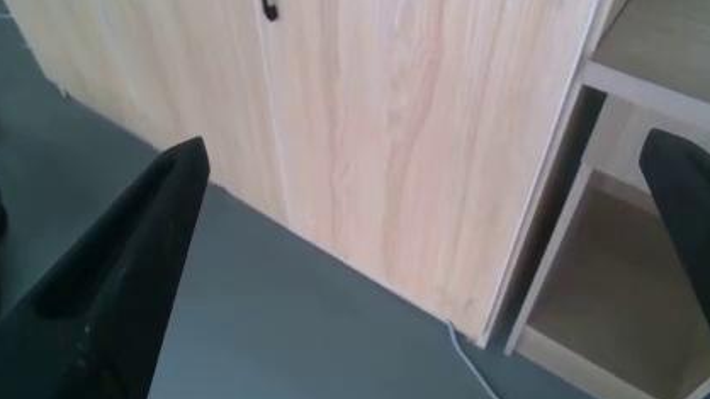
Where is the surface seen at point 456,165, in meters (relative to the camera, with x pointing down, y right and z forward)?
(-0.044, 0.136, 0.739)

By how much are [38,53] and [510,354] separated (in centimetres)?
122.9

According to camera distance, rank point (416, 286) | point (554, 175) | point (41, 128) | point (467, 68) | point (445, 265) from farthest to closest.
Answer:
point (41, 128) → point (416, 286) → point (445, 265) → point (554, 175) → point (467, 68)

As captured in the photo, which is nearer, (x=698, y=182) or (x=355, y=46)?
(x=698, y=182)

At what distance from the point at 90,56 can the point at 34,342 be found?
1.226m

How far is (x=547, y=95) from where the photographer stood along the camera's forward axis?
0.587 metres

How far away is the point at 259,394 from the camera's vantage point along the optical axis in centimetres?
102.1

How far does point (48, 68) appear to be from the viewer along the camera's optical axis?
1319 mm

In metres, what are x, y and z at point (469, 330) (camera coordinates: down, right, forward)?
(0.235, 0.206, 0.996)

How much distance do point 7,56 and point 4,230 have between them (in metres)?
0.646

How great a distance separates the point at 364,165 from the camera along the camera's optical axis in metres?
0.853

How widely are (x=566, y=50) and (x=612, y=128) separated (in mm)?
106

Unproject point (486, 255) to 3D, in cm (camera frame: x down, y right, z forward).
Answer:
(8.5, 19.8, 83.2)

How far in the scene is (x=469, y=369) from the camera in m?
1.040

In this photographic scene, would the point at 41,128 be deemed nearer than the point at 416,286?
No

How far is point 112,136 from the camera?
1384 millimetres

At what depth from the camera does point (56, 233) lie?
1.222 meters

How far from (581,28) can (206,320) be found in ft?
2.877

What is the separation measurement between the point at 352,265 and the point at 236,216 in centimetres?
32.3

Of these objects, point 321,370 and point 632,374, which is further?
point 321,370

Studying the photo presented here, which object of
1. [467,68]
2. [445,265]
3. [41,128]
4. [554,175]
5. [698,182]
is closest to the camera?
[698,182]

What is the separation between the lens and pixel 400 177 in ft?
2.698

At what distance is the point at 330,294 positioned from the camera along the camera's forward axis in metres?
1.139
